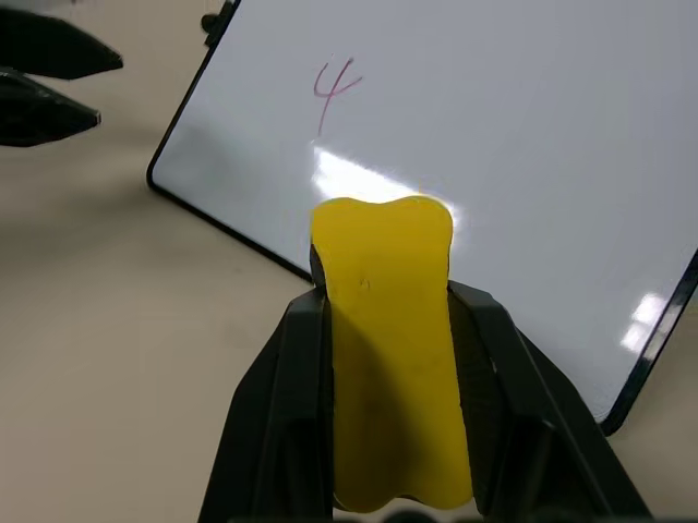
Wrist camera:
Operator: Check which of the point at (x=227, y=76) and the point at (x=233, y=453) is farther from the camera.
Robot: The point at (x=227, y=76)
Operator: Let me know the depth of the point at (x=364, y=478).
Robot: Roughly 3 inches
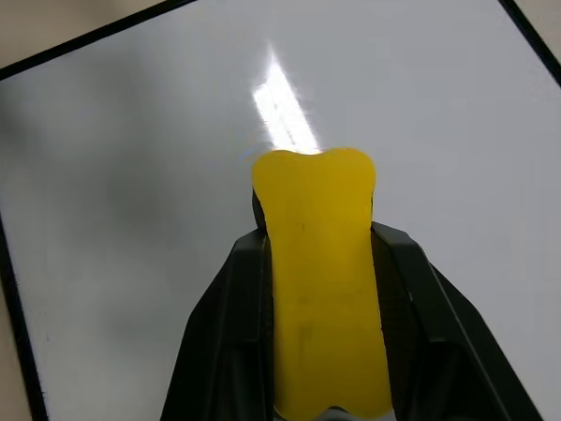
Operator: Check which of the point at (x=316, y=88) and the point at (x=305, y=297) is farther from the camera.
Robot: The point at (x=316, y=88)
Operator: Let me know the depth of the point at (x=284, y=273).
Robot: Roughly 3 inches
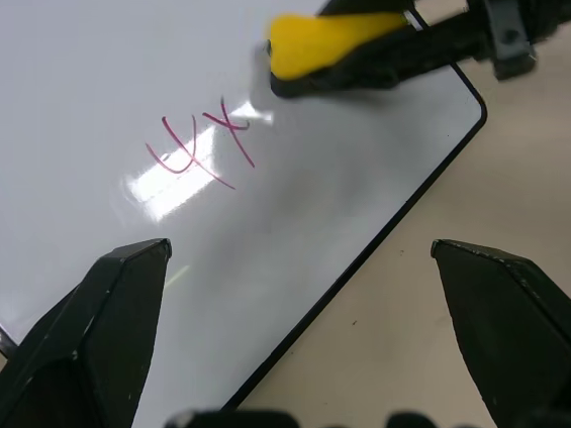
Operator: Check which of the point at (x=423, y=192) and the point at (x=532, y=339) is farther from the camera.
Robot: The point at (x=423, y=192)
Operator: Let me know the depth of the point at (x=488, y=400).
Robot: Roughly 3 inches
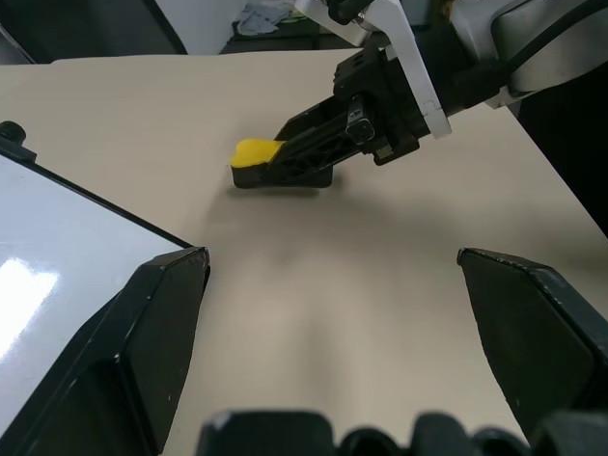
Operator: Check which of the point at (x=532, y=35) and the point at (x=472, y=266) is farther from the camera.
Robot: The point at (x=532, y=35)
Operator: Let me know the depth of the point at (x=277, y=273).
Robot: Roughly 9 inches
